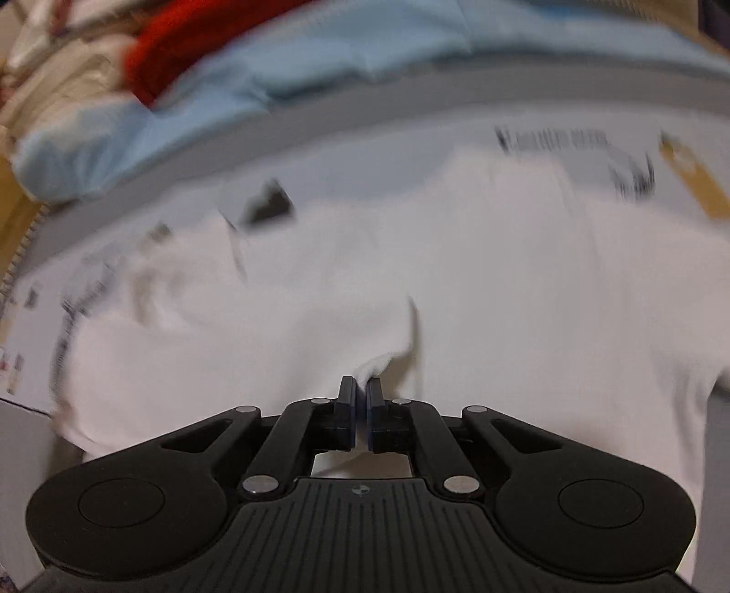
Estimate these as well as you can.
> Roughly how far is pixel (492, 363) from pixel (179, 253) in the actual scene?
about 315 mm
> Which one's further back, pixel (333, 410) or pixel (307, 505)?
pixel (333, 410)
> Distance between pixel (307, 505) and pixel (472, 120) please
about 377 mm
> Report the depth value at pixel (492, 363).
about 187 mm
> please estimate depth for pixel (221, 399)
about 225 mm
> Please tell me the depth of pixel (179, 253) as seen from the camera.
about 323 mm
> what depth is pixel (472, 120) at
about 317 mm
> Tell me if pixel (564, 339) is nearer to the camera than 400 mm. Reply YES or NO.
YES
